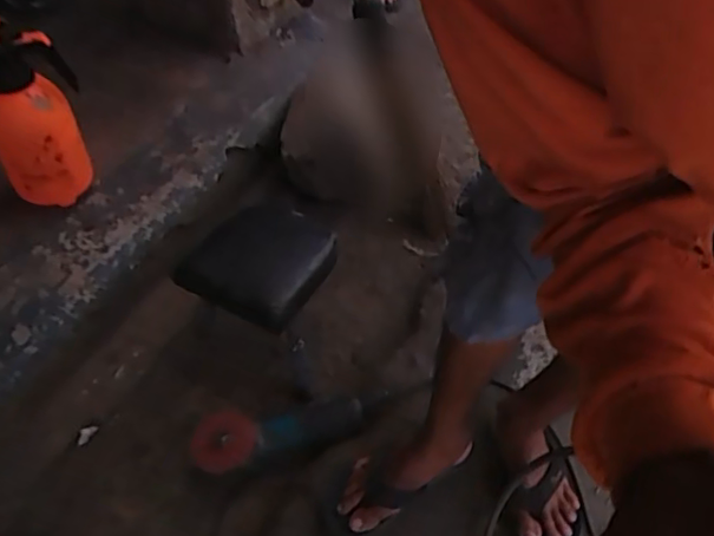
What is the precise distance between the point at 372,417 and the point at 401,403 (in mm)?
54

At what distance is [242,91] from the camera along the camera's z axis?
5.182 ft

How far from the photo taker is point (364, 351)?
49.09 inches

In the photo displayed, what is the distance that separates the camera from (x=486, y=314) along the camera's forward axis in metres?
0.728

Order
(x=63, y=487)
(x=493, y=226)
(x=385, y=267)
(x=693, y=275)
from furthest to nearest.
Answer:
(x=385, y=267) → (x=63, y=487) → (x=493, y=226) → (x=693, y=275)

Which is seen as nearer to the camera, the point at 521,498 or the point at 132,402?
the point at 521,498

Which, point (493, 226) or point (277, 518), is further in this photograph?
point (277, 518)

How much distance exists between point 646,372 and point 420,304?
1.001 meters

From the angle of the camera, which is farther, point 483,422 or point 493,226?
point 483,422

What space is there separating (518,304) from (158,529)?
2.279ft

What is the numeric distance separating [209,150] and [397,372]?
0.649 metres

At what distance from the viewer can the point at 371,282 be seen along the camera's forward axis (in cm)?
136.6

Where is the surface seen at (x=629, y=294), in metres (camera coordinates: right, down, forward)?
(0.132, 0.013, 0.319)

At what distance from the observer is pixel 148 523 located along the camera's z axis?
3.457 feet

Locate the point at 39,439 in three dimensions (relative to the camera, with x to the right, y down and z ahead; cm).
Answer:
(-51.7, 28.1, 111.3)

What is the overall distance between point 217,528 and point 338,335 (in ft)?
1.323

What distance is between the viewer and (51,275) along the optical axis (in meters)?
1.276

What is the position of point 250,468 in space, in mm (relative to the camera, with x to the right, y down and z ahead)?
(-173, 327, 1092)

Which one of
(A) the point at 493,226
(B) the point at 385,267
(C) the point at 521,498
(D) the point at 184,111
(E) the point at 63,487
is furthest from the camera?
(D) the point at 184,111

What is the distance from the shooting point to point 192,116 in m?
1.545

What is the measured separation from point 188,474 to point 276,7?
3.790 feet

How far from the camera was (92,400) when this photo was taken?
47.11 inches

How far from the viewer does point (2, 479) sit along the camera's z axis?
1.050 meters
